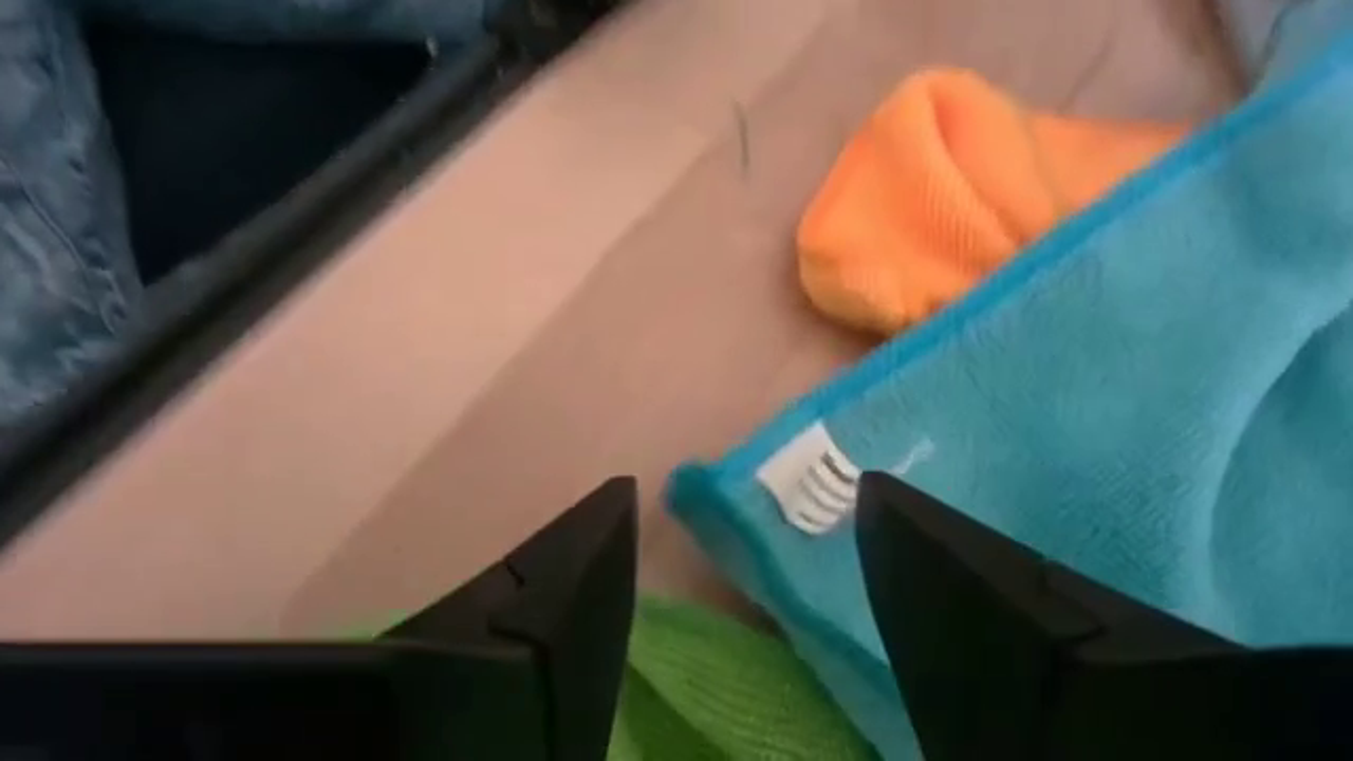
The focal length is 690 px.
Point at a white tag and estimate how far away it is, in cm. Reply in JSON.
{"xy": [810, 474], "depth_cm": 11.8}
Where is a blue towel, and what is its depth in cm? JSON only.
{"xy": [1110, 404], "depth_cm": 12.4}
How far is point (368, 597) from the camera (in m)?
0.123
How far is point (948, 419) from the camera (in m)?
0.122
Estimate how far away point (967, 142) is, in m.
0.151
